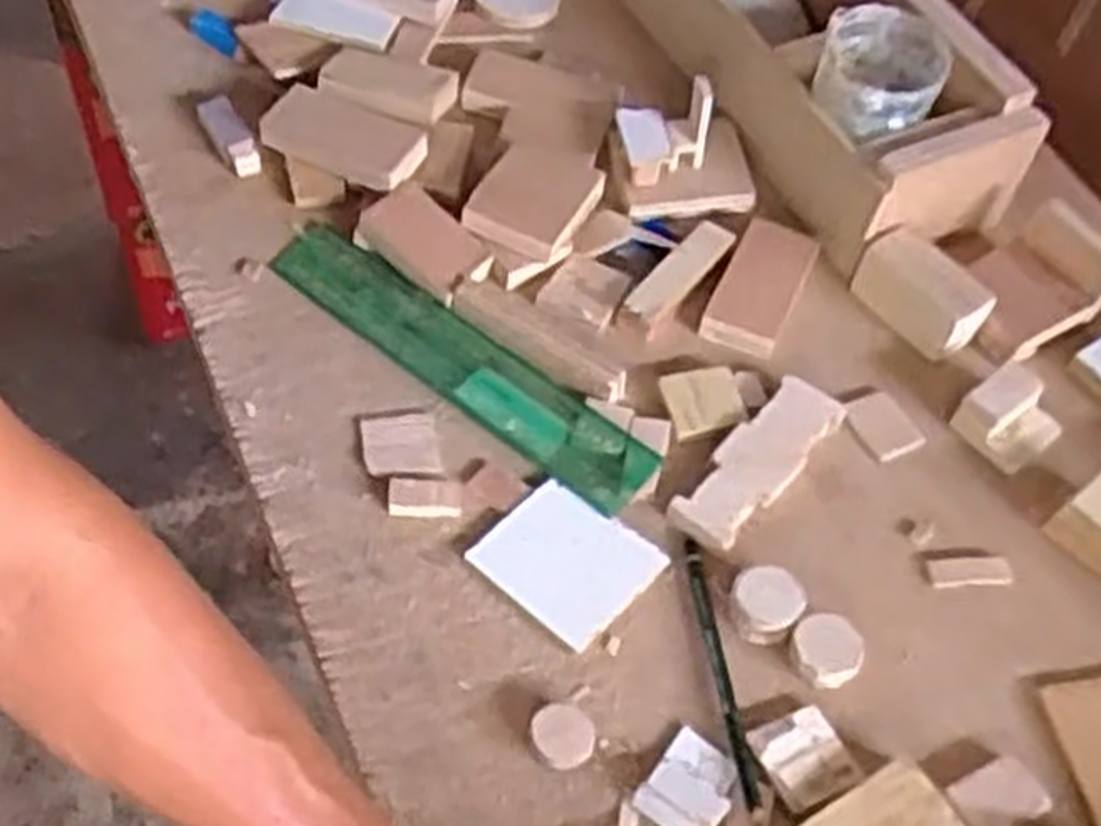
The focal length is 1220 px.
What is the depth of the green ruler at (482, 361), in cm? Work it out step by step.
Edge pixels: (292, 238), (639, 497)
Actual size across the view: about 23.8 cm
Size in the image = sqrt((639 - 292)^2 + (497 - 238)^2) = 433 px
Distance from the camera = focal length * actual size / size in the image = 1220 * 23.8 / 433 = 67.1 cm
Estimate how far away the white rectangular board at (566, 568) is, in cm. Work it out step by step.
Edge pixels: (510, 511), (625, 613)
Actual size across the view: about 7.6 cm
Size in the image = sqrt((625 - 510)^2 + (613 - 511)^2) = 154 px
Distance from the camera = focal length * actual size / size in the image = 1220 * 7.6 / 154 = 60.2 cm
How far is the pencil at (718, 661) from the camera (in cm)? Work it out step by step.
Edge pixels: (687, 542), (757, 811)
Actual size across the view: about 13.1 cm
Size in the image = sqrt((757 - 687)^2 + (811 - 542)^2) = 278 px
Distance from the camera = focal length * actual size / size in the image = 1220 * 13.1 / 278 = 57.5 cm
